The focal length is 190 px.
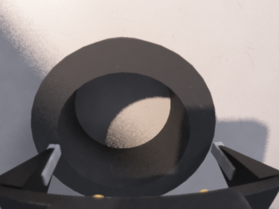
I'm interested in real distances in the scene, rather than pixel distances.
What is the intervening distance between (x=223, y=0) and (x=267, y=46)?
0.059m

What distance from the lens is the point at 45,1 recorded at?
0.374ft

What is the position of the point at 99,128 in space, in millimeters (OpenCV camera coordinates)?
(-33, 20, 155)

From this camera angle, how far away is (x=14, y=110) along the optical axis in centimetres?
14.1

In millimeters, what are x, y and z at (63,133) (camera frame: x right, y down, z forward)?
(-47, 18, 112)

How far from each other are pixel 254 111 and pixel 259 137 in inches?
1.33

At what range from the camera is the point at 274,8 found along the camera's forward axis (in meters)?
0.129

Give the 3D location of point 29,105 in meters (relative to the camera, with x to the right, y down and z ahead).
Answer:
(-0.091, 0.001, 0.141)

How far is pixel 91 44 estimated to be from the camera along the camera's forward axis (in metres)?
0.085

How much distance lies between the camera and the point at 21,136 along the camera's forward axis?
0.151 meters

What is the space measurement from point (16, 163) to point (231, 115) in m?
0.214

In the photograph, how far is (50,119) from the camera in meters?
0.097

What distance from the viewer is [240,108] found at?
0.161 meters

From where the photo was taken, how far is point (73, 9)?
11.9 cm

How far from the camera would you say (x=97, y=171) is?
0.126 metres

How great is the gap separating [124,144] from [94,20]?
103 mm
